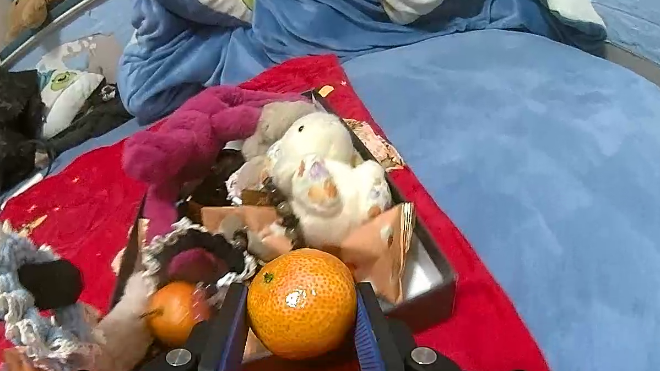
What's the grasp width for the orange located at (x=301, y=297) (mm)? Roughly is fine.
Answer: 36 mm.
